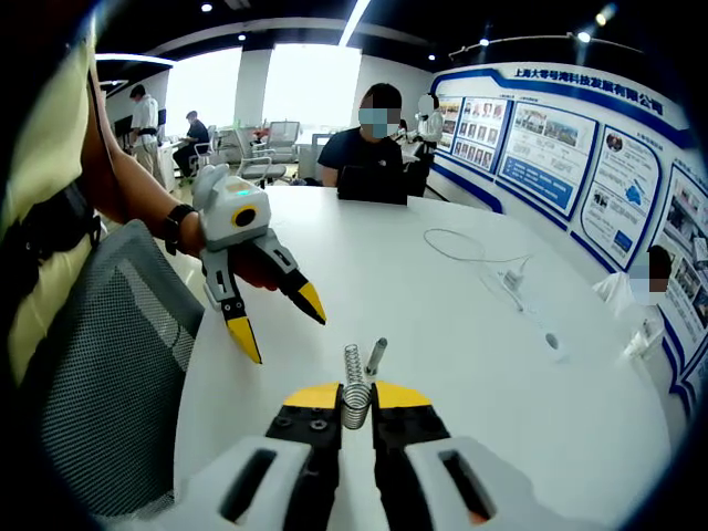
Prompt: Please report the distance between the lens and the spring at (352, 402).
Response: Looking through the camera, the spring at (352, 402) is about 10.9 cm away.

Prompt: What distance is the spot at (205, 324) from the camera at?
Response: The camera is separated from the spot at (205, 324) by 26.3 cm.

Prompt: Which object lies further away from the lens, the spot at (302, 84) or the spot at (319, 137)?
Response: Of the spot at (302, 84) and the spot at (319, 137), the more remote from the camera is the spot at (302, 84).

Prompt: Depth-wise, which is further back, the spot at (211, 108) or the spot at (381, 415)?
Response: Comparing the spot at (381, 415) and the spot at (211, 108), the more distant object is the spot at (211, 108).

